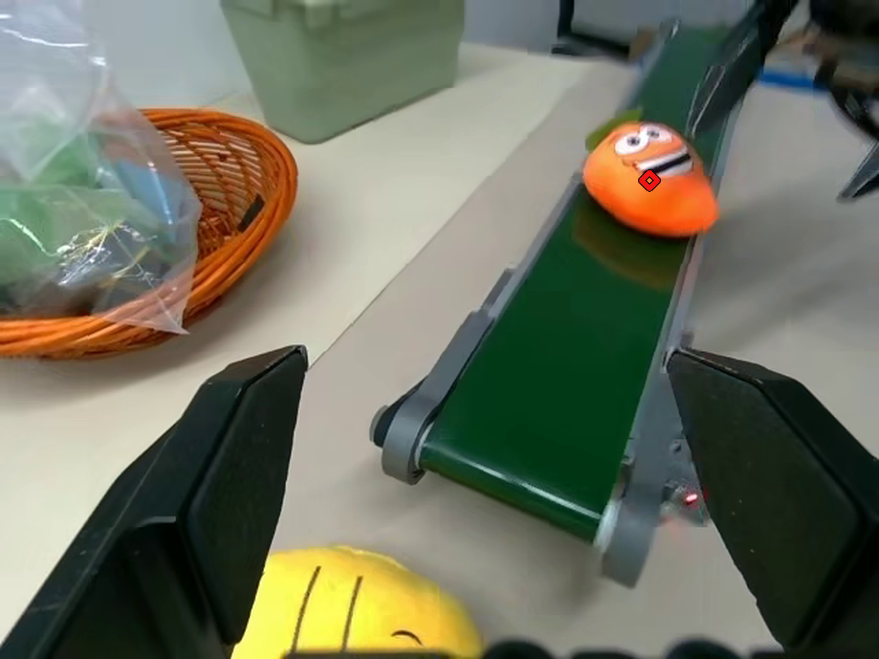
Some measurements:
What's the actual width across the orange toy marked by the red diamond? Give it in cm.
~8.5 centimetres

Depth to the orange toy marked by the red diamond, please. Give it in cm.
~31.8 centimetres

